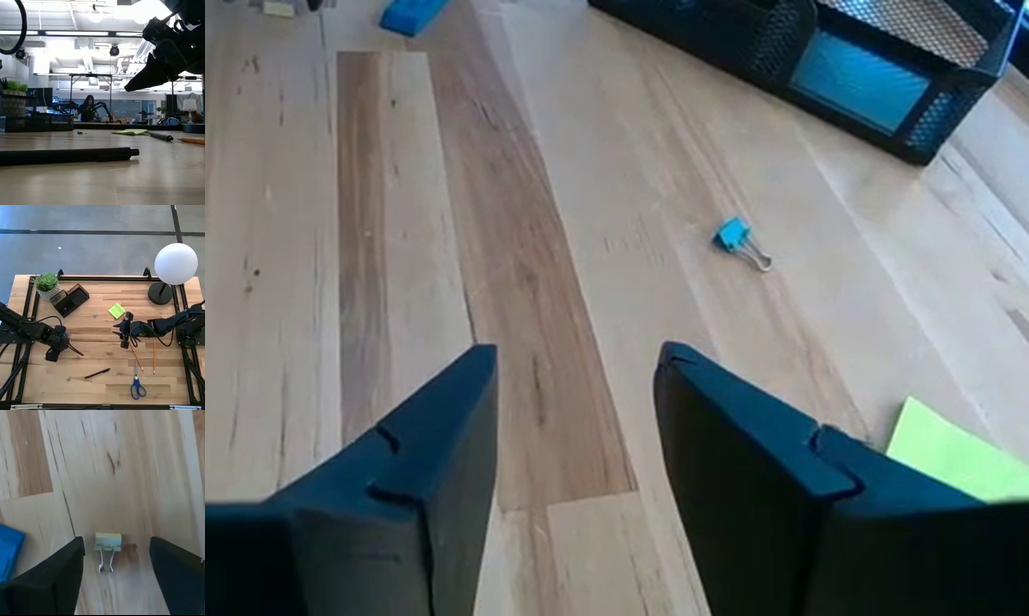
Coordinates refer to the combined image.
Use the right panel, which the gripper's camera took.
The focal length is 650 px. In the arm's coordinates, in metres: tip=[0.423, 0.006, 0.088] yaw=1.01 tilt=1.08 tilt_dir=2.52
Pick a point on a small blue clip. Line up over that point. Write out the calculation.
Small blue clip: pixel (733, 235)
Where the gripper would land: (523, 553)
Offset right in the picture ≈ 0.084 m
Offset up in the picture ≈ 0.125 m
Picture right, in the arm's axes = (cos(yaw), sin(yaw)) = (cos(1.01), sin(1.01)) = (0.532, 0.847)
Picture up, in the arm's axes = (-sin(yaw), cos(yaw)) = (-0.847, 0.532)
Move = offset right · picture right + offset up · picture up = 0.084 · (0.532, 0.847) + 0.125 · (-0.847, 0.532) = (-0.061, 0.138) m
Goal = tip + move = (0.423, 0.006) + (-0.061, 0.138) = (0.362, 0.144) m
Length of the move = √((-0.061)² + 0.138²) = 0.151 m
Lined up before the move (within 0.02 m)? 0.151 ≥ 0.02, so no
